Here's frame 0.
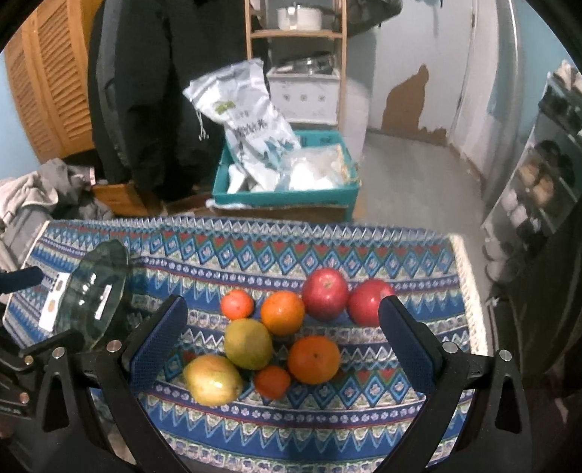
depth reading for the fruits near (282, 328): 28.1 cm.
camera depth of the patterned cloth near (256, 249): 39.5 cm.
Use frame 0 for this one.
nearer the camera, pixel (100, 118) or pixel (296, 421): Pixel (296, 421).
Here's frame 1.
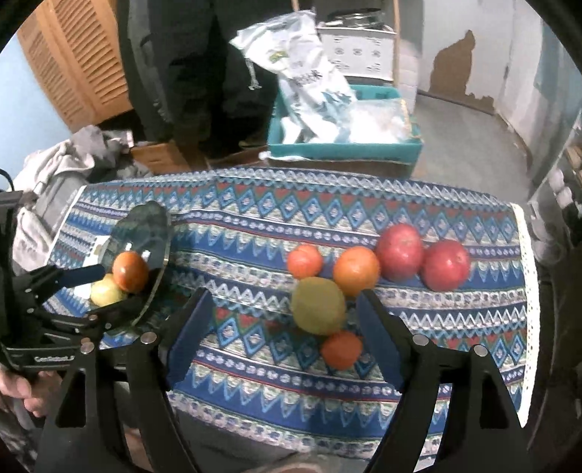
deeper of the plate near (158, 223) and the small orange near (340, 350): The plate.
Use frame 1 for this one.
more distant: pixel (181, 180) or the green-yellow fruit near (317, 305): Pixel (181, 180).
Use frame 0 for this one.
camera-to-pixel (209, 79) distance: 42.7 cm.
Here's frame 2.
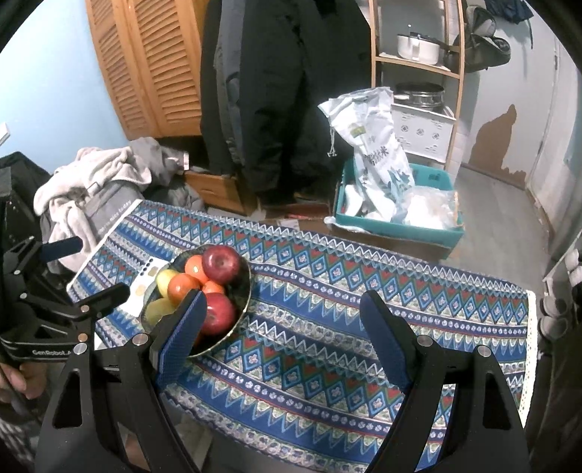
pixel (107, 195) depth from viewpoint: 56.1 cm.
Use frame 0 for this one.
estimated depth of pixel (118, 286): 34.0 cm.
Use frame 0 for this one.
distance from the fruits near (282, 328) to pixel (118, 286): 32.0 cm.
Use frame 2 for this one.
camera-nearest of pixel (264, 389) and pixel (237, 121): Pixel (264, 389).
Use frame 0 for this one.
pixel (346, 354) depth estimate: 29.5 cm.
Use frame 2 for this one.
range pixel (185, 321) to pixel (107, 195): 73.6 cm.
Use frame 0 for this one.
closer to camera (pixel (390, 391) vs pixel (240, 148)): Pixel (390, 391).
